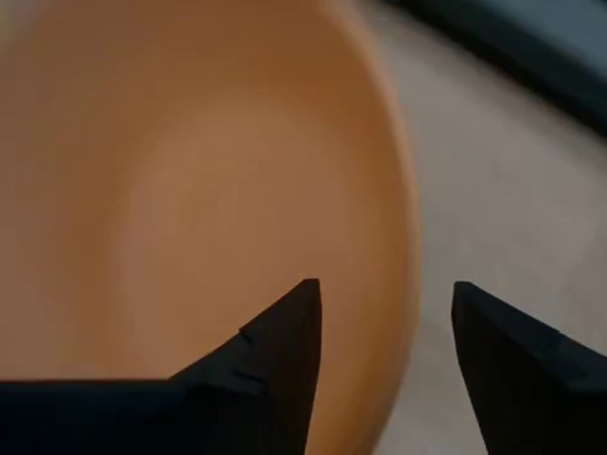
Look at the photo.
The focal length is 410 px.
Report the depth value at pixel (450, 119). -> The camera is 0.207 m from pixel (450, 119).
What's the range from the camera to pixel (460, 97)? -> Roughly 0.210 m from the viewpoint.
I'd like the distance from the camera to pixel (562, 101). -> Looks like 0.199 m.
Pixel (576, 260): more than 0.36 m from the lens or not? -> No.
